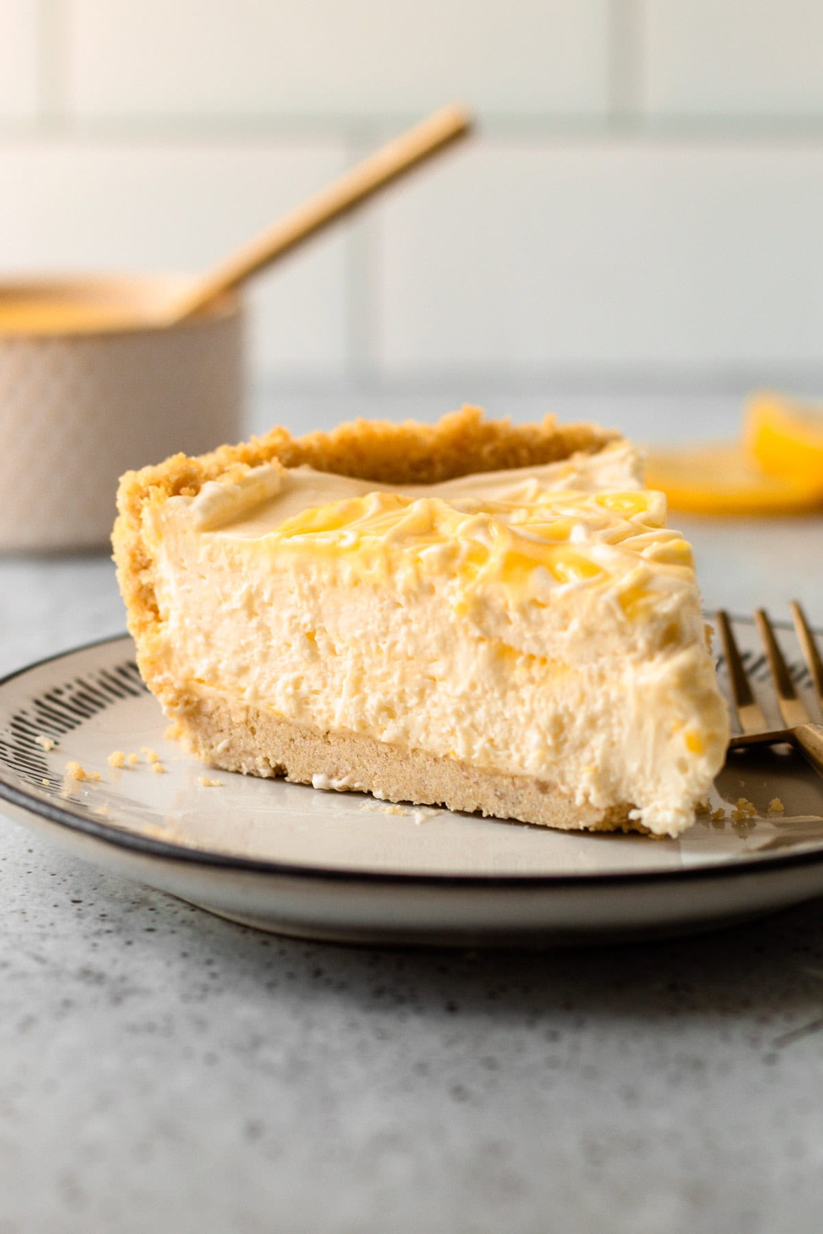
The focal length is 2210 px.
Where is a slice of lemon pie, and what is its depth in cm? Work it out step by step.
Pixel: (429, 620)
Endpoints: (114, 541), (716, 684)
Size in pixels = √((716 − 114)² + (684 − 541)²) = 619 px
Real size ≈ 11.0 cm
Distance from the camera = focal length × real size / size in pixels = 2210 × 11.0 / 619 = 39.3 cm
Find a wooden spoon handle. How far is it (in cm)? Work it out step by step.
Pixel: (327, 206)
Endpoints: (164, 315), (466, 112)
Size in pixels = √((466 − 164)² + (315 − 112)²) = 364 px
Real size ≈ 9.8 cm
Distance from the camera = focal length × real size / size in pixels = 2210 × 9.8 / 364 = 59.5 cm
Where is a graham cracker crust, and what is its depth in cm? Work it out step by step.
Pixel: (372, 766)
Endpoints: (175, 718), (634, 826)
Size in pixels = √((634 − 175)² + (826 − 718)²) = 472 px
Real size ≈ 8.4 cm
Distance from the camera = focal length × real size / size in pixels = 2210 × 8.4 / 472 = 39.3 cm
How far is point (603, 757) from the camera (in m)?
0.368
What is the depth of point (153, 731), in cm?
41.8
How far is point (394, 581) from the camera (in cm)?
38.3
